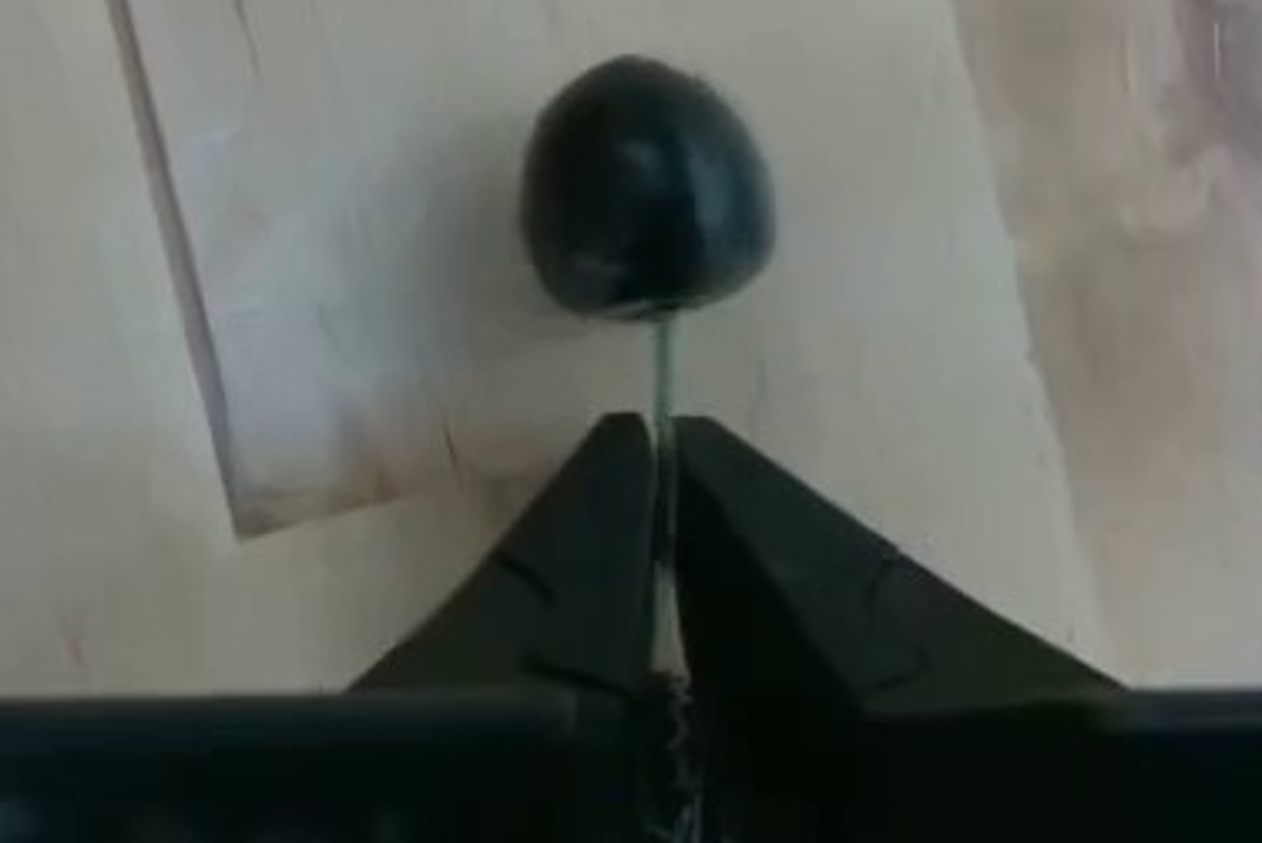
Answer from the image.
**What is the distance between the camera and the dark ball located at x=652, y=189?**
It's about 0.10 m away.

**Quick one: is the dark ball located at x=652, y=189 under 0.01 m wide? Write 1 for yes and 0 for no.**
0

